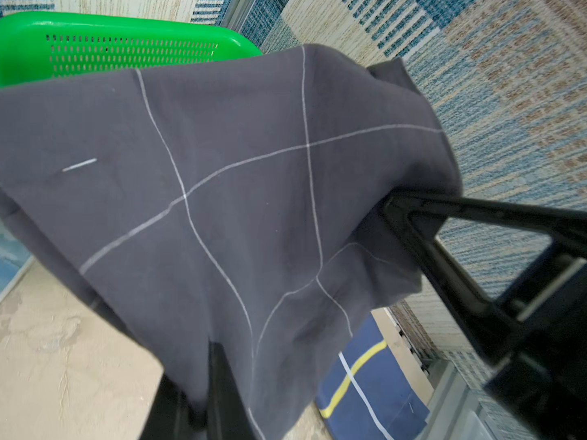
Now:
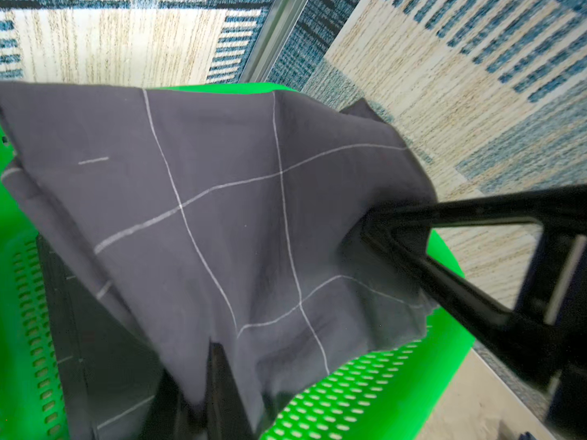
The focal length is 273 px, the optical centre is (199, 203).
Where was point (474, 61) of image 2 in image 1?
[365, 30]
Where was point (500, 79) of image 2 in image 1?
[378, 45]
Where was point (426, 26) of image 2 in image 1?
[342, 0]
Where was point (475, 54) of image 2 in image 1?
[367, 25]
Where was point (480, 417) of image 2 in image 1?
hidden
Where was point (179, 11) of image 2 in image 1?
out of view
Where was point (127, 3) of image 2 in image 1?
out of view
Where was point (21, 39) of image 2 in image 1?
out of view
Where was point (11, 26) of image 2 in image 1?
out of view
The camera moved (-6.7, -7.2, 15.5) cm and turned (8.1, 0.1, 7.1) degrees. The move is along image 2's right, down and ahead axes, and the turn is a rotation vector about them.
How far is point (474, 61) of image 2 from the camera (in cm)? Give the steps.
In image 1: (365, 30)
Lens distortion: small, but non-square pixels can throw off triangulation
Depth by eye ≈ 28.8 cm
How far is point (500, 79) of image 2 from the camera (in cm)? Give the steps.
In image 1: (378, 45)
Lens distortion: small, but non-square pixels can throw off triangulation
Depth by eye ≈ 28.0 cm
